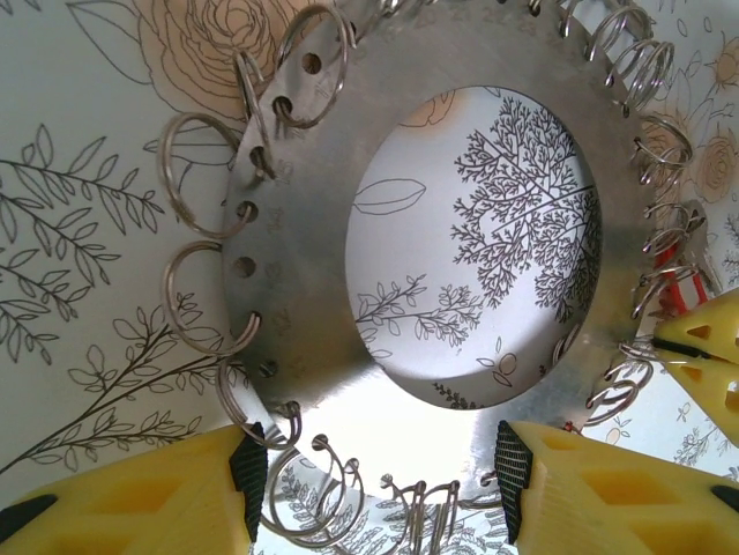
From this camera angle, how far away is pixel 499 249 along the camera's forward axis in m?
0.132

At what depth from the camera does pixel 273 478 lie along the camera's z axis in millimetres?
110

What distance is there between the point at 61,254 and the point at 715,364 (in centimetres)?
17.8

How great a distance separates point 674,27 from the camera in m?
0.152

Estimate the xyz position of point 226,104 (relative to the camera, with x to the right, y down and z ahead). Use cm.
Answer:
(-3.0, -3.5, 9.0)

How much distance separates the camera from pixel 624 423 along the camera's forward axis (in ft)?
0.589

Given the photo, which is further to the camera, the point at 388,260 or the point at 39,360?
the point at 388,260

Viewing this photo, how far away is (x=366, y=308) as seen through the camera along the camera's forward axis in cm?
11.4

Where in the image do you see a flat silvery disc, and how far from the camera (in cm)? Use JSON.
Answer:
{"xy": [300, 231], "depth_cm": 10.2}

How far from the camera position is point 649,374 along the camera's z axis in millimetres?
181

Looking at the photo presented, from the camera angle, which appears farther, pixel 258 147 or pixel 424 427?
pixel 424 427

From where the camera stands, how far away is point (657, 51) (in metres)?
0.150

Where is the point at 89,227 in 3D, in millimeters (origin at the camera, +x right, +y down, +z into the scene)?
(-53, -9, 83)

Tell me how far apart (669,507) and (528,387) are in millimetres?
90

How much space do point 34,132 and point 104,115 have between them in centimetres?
1.1

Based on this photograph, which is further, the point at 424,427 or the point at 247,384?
the point at 424,427

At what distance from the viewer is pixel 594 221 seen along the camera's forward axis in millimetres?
149

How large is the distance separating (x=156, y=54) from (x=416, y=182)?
63 millimetres
